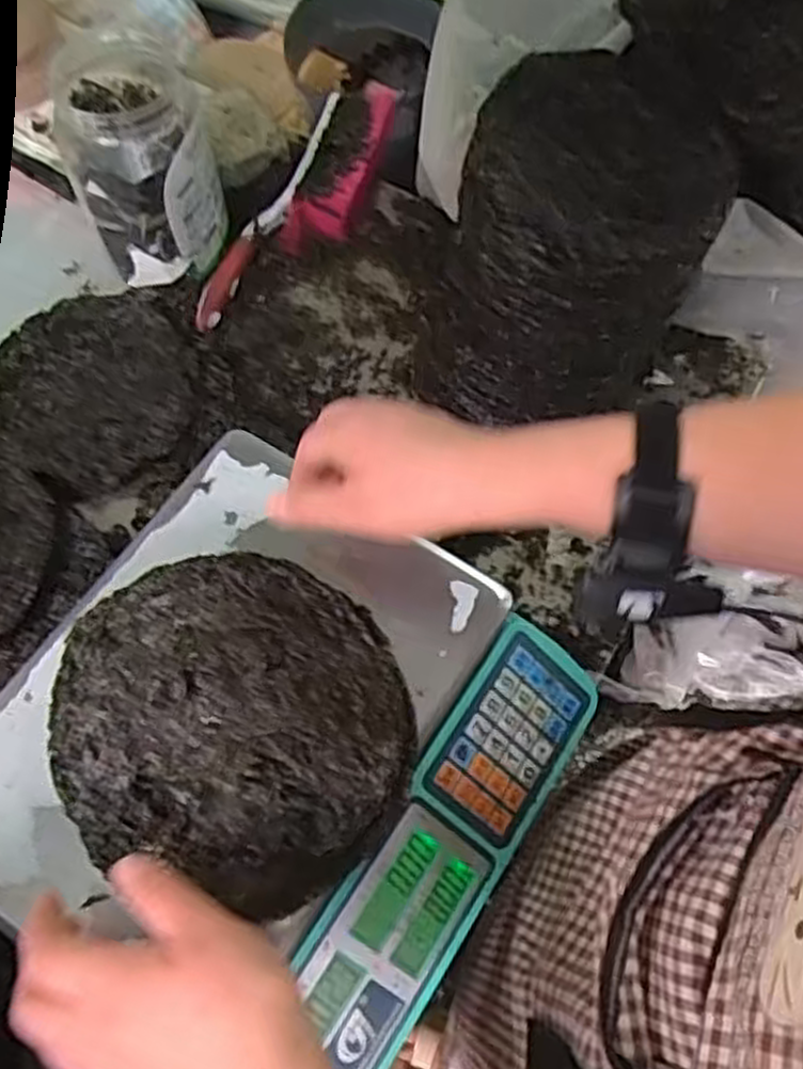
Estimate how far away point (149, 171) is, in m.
0.741
